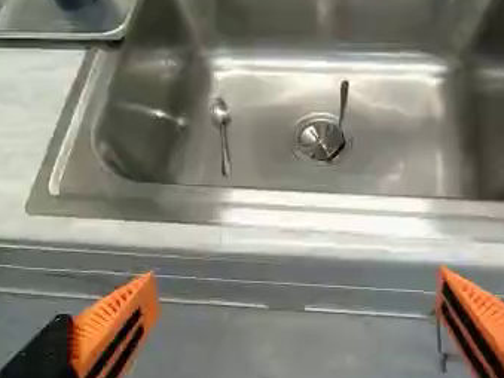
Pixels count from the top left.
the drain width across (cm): 8.8
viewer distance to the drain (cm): 64.4
